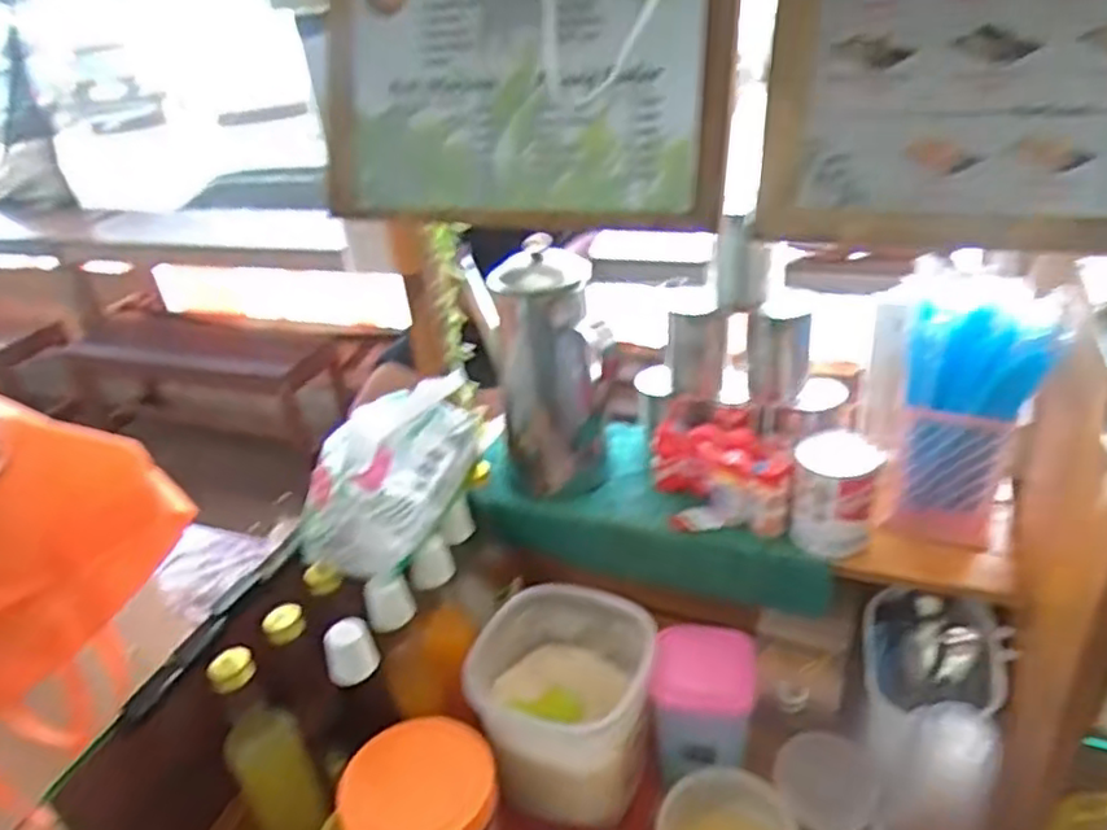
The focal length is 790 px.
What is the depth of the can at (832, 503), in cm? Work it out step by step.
Edges: (836, 429), (836, 560)
Real size ≈ 12.6 cm
Size in the image = 560 - 429 = 131 px
Depth = focal length × real size / size in the image = 790 × 12.6 / 131 = 76.0 cm
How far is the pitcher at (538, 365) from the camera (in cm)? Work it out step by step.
Edges: (535, 234), (555, 496)
Real size ≈ 28.4 cm
Size in the image = √((555 - 535)² + (496 - 234)²) = 263 px
Depth = focal length × real size / size in the image = 790 × 28.4 / 263 = 85.3 cm
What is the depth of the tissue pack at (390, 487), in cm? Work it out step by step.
Edges: (456, 371), (328, 564)
Real size ≈ 22.6 cm
Size in the image = √((456 - 328)² + (564 - 371)²) = 232 px
Depth = focal length × real size / size in the image = 790 × 22.6 / 232 = 77.0 cm
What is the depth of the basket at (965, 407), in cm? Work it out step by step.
Edges: (992, 301), (948, 543)
Real size ≈ 23.4 cm
Size in the image = √((992 - 948)² + (543 - 301)²) = 246 px
Depth = focal length × real size / size in the image = 790 × 23.4 / 246 = 75.1 cm
